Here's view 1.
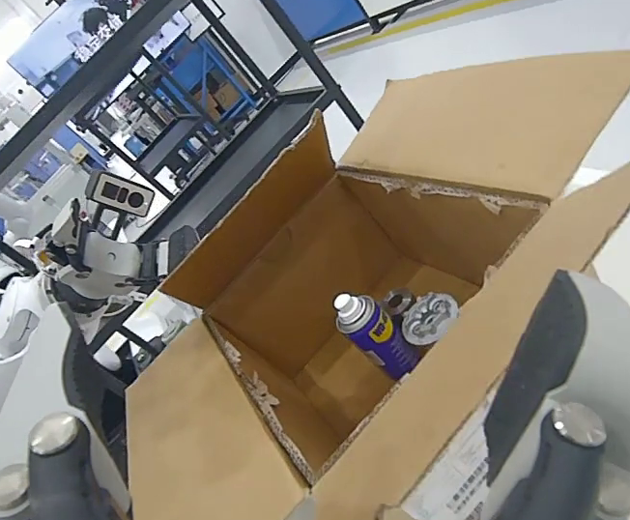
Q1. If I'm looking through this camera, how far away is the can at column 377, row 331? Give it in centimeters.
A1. 43.5 centimetres

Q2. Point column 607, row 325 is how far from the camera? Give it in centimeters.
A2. 8.0 centimetres

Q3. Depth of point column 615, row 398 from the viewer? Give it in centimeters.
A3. 7.5 centimetres

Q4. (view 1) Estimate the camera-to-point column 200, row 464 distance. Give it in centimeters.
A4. 33.4 centimetres

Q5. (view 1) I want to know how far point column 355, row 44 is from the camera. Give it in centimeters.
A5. 412.7 centimetres

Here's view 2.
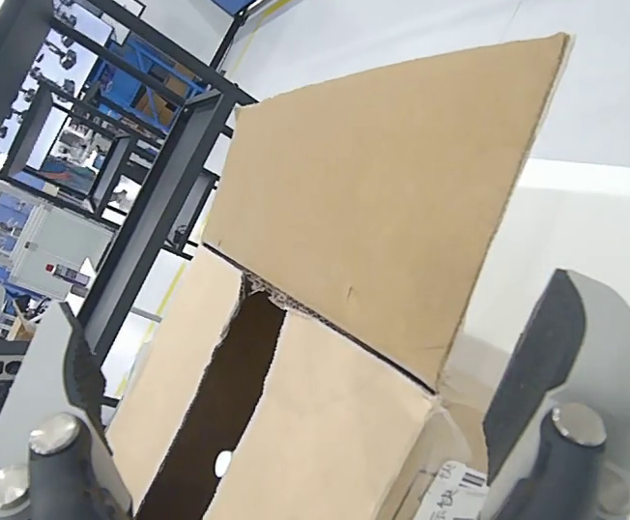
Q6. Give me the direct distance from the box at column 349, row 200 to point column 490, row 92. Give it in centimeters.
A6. 8.1 centimetres

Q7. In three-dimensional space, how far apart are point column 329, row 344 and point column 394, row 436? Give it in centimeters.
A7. 5.3 centimetres

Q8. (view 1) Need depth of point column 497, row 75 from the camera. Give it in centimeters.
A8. 39.7 centimetres

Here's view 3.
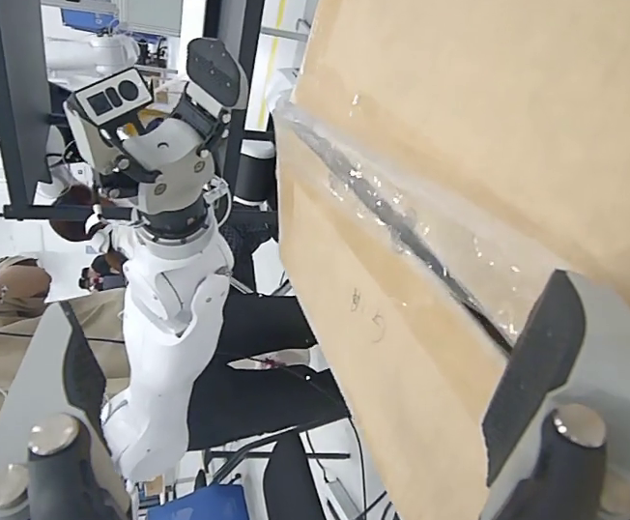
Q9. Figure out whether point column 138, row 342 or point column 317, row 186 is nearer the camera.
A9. point column 317, row 186

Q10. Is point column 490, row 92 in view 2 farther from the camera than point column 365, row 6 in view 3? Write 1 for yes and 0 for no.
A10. 0

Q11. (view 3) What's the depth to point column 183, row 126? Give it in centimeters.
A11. 36.9 centimetres

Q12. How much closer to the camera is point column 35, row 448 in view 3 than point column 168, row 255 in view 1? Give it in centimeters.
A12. 39.1 centimetres

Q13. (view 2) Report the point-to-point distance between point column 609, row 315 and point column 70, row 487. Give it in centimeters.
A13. 9.4 centimetres

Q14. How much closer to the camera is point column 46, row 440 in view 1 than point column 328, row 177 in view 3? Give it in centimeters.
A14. 16.6 centimetres

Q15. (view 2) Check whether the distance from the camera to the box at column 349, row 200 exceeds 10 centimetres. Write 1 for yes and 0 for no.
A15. 1

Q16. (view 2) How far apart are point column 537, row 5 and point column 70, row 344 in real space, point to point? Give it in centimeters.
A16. 175.7 centimetres

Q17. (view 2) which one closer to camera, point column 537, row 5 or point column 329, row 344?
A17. point column 329, row 344

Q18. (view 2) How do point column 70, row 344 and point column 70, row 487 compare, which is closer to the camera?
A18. point column 70, row 487

